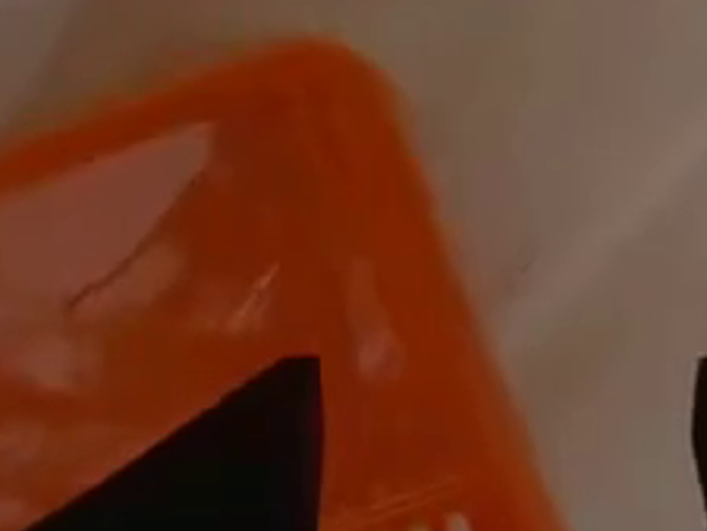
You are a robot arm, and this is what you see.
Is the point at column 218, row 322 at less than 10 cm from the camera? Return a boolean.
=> False
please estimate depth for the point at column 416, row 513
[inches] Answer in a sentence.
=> The point at column 416, row 513 is at a depth of 8.3 in.
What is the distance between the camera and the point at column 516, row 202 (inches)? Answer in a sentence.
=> Looking through the camera, the point at column 516, row 202 is about 7.3 in away.
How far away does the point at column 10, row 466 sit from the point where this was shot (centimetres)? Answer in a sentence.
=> From the viewpoint of this photo, the point at column 10, row 466 is 20.3 cm away.
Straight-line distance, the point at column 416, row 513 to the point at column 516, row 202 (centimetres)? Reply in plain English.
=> Straight-line distance, the point at column 416, row 513 to the point at column 516, row 202: 7.0 cm.
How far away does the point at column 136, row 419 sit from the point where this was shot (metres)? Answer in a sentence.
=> The distance between the lens and the point at column 136, row 419 is 0.201 m.
